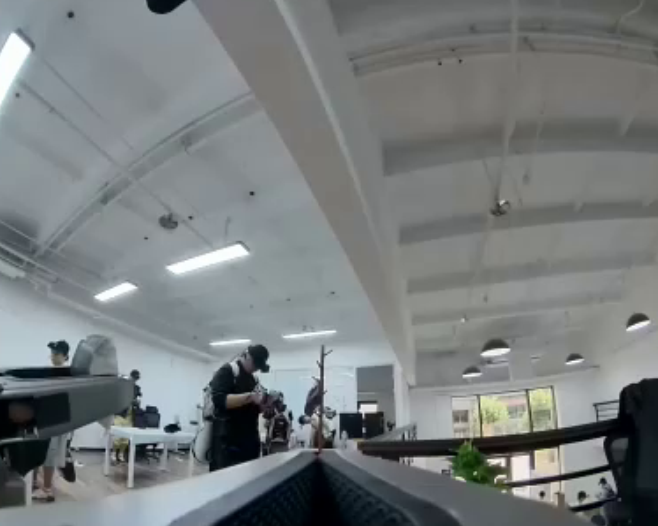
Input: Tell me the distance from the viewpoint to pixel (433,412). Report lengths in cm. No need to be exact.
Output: About 591 cm from the camera.
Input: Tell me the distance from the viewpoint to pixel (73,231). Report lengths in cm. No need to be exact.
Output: About 314 cm from the camera.
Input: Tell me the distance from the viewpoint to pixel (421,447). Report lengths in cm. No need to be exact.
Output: About 104 cm from the camera.
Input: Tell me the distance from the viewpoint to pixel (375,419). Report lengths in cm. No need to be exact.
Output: About 399 cm from the camera.
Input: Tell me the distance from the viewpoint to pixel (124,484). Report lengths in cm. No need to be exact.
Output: About 217 cm from the camera.
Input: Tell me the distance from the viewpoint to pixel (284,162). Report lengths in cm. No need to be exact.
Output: About 294 cm from the camera.
